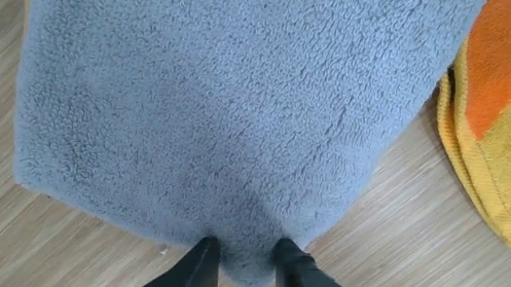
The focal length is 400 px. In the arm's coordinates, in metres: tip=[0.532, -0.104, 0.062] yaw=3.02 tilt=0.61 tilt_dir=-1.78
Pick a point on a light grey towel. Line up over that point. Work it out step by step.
Light grey towel: pixel (220, 94)
Where the gripper would land: (244, 244)
Error right in the picture ≈ -0.008 m
Error up in the picture ≈ 0.054 m
Picture right, in the arm's axes = (cos(yaw), sin(yaw)) = (cos(3.02), sin(3.02)) = (-0.993, 0.121)
Picture up, in the arm's axes = (-sin(yaw), cos(yaw)) = (-0.121, -0.993)
Move = error right × picture right + error up × picture up = -0.008 × (-0.993, 0.121) + 0.054 × (-0.121, -0.993) = (0.001, -0.055) m
New position = tip + move = (0.532, -0.104) + (0.001, -0.055) = (0.533, -0.159) m
Length of the move = √(0.001² + (-0.055)²) = 0.055 m
Lined up before moving (within 0.02 m)? 0.055 ≥ 0.02, so no
